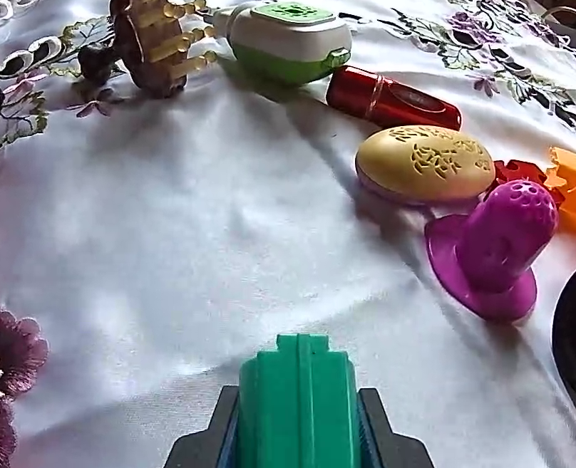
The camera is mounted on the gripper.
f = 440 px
If I drew a straight line from the spot at column 383, row 6 to the spot at column 567, row 460, how long would it be (mm)? Tell me briefly.
I get 362 mm.
How far into the scene is the spot at column 567, row 460, counting from the camera (mm)? Tell me briefly.
About 121 mm.
Say which is more distant from the camera: the spot at column 93, row 397 or the spot at column 383, row 6. Tell me briefly.
My answer is the spot at column 383, row 6.
the spot at column 316, row 137 vs the spot at column 450, row 328, which is further away
Tell me briefly.
The spot at column 316, row 137 is farther.
How far is the spot at column 180, row 243 from where the picture was taken (mm)? Tell me briefly.
Around 155 mm.
Calculate the distance from the spot at column 316, row 137 to the spot at column 180, row 243. Use mm. Tell me briefly.
About 88 mm.
How far off is the spot at column 450, row 328 from the spot at column 93, row 397 (mm)? Tell me briefly.
Around 125 mm.
